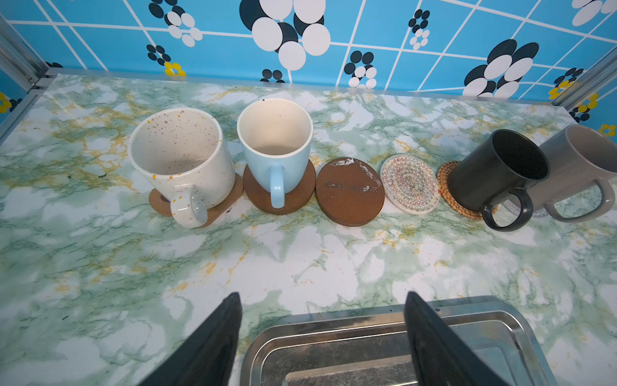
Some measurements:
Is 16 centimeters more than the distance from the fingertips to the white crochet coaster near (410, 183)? No
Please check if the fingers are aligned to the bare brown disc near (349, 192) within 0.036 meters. No
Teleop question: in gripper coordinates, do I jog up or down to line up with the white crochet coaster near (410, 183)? down
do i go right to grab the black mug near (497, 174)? Yes
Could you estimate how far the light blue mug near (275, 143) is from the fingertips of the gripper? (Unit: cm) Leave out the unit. 24.4
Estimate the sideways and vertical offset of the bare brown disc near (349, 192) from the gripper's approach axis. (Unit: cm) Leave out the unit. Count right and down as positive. 4.5, 7.7
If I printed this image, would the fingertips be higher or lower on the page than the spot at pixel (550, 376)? Higher
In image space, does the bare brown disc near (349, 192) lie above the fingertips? Yes
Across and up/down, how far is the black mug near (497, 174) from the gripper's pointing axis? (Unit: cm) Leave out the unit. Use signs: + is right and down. 23.6, 3.6
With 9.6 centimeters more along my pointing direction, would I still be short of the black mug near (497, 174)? Yes
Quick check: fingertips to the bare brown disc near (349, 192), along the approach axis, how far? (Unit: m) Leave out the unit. 0.225
